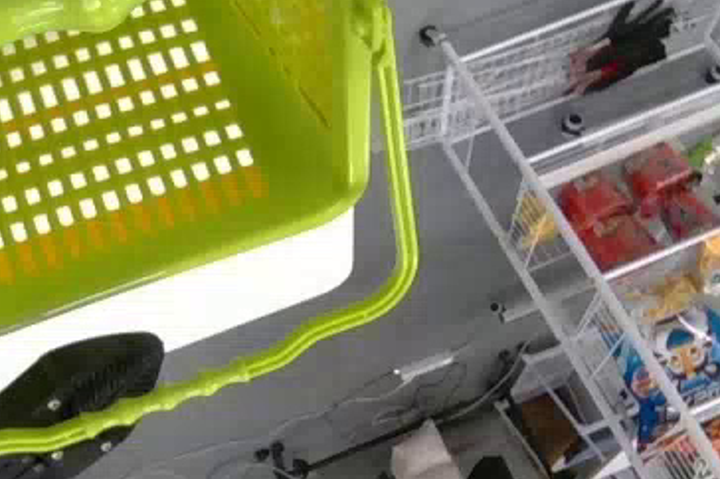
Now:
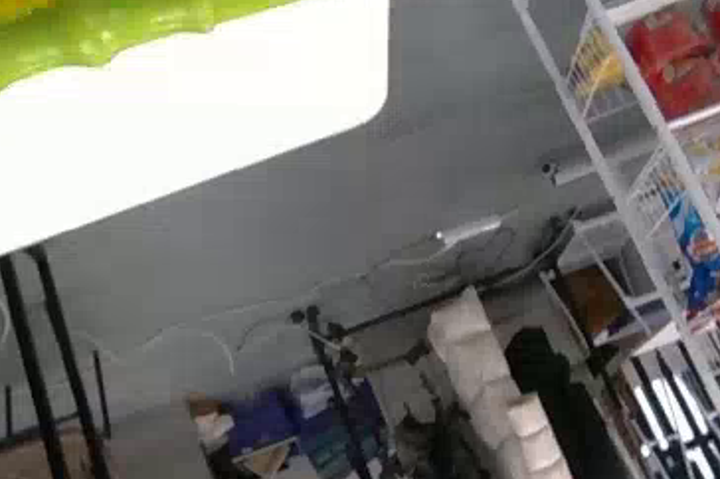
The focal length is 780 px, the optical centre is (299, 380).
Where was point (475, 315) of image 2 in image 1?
[435, 447]
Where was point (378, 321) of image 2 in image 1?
[342, 456]
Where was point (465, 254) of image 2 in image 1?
[422, 389]
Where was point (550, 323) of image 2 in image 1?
[508, 451]
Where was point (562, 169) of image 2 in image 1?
[510, 307]
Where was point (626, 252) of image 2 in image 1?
[573, 381]
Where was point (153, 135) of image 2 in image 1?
[142, 308]
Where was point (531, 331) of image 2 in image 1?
[490, 460]
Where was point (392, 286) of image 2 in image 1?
[354, 421]
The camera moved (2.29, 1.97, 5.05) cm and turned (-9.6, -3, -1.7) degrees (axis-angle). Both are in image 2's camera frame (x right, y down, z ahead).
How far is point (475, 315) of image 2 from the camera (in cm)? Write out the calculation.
In image 1: (435, 447)
Lens distortion: small
Without the rotation = (435, 447) rotated by (9.6, 3, 1.7) degrees = (477, 321)
Disparity in y = 321 − 315 = 6 px, too small to triangulate
Estimated depth ≈ 325.3 cm
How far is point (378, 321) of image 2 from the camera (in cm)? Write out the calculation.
In image 1: (342, 456)
Lens distortion: small
Without the rotation = (342, 456) rotated by (9.6, 3, 1.7) degrees = (383, 327)
Disparity in y = 327 − 321 = 6 px, too small to triangulate
Estimated depth ≈ 367.7 cm
